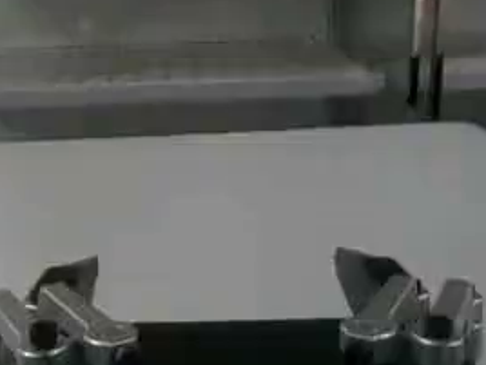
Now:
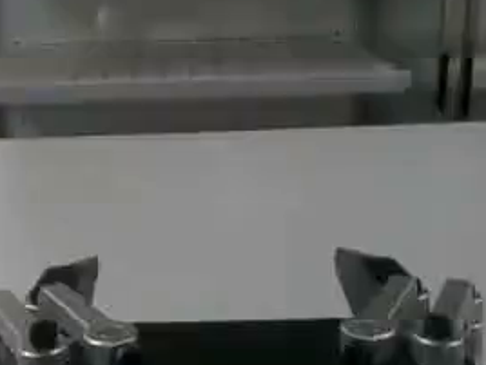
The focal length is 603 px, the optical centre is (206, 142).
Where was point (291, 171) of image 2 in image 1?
[257, 174]
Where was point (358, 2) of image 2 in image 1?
[332, 5]
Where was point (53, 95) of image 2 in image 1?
[29, 100]
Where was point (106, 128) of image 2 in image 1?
[83, 132]
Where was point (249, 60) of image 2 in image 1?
[225, 64]
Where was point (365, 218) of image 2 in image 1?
[327, 220]
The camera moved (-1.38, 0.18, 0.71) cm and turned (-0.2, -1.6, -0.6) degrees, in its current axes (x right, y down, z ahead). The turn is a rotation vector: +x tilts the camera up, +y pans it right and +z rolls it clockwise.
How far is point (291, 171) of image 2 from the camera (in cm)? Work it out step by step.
In image 1: (257, 174)
Lens distortion: small
Without the rotation = (257, 174) rotated by (0.2, 1.6, 0.6) degrees = (274, 173)
Parallax in x = 274 - 291 = -17 px
Pixels from centre = 274 - 206 = 68 px
Depth = (focal length * move right - pixels from centre * move ahead) / parallax = (603 * (-1.38) - 68 * 0.71) / (-17) = (-832.14 - 48.28) / (-17) = -880.42 / (-17) = 51.8 cm
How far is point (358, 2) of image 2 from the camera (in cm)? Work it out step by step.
In image 1: (332, 5)
Lens distortion: small
Without the rotation = (332, 5) rotated by (0.2, 1.6, 0.6) degrees = (351, 3)
Parallax in x = 351 - 358 = -7 px, too small to triangulate
Depth by eye ~ 146.8 cm
